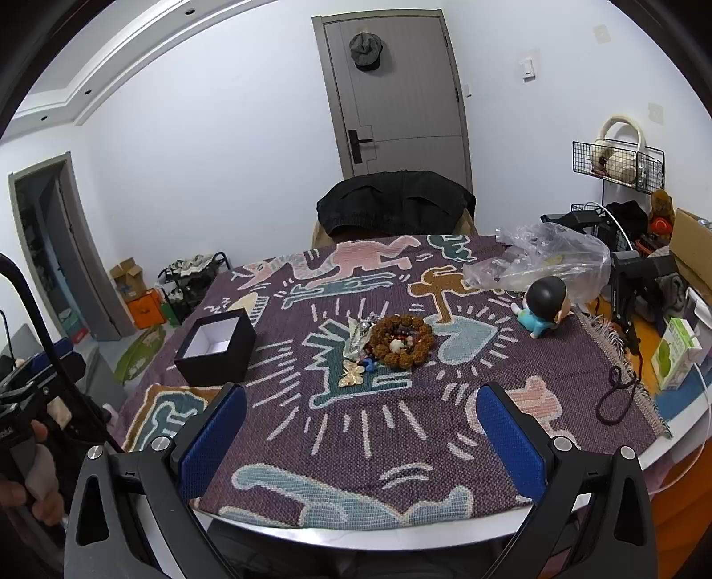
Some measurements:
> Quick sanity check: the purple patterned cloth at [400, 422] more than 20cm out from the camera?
Yes.
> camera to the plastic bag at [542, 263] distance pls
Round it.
Around 37cm.
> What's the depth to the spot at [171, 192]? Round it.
Around 165cm.
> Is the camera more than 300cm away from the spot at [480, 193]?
No.
